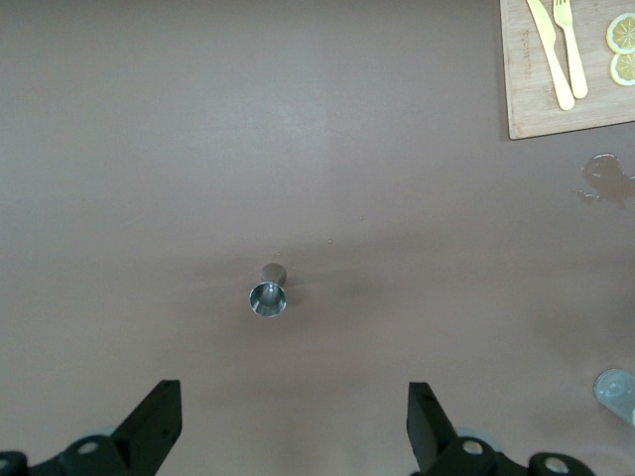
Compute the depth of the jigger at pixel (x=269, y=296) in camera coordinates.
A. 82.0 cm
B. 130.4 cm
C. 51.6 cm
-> C. 51.6 cm
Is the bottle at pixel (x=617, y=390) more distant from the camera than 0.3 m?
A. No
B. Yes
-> B. Yes
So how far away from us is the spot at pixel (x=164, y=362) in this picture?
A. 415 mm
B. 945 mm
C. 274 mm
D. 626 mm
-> D. 626 mm
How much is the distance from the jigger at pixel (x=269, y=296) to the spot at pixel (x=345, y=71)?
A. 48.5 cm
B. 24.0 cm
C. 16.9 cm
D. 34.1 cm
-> D. 34.1 cm
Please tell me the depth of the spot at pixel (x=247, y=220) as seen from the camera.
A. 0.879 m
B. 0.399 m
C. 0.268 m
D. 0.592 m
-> D. 0.592 m
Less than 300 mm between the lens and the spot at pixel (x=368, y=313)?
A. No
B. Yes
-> A. No
